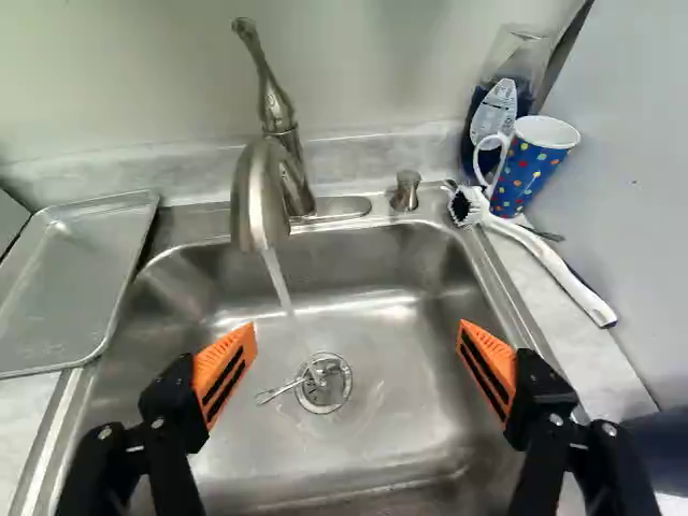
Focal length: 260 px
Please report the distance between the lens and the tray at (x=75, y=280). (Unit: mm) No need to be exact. 384 millimetres
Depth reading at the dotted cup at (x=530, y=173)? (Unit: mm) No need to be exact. 370 millimetres
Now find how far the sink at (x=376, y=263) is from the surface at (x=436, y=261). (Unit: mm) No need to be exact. 117 millimetres
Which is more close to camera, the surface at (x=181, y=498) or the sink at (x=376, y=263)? the surface at (x=181, y=498)
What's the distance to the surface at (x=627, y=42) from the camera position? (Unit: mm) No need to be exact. 274 millimetres
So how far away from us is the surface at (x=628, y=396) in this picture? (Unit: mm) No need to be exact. 296 millimetres
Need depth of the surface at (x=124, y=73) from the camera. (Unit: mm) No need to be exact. 351 millimetres
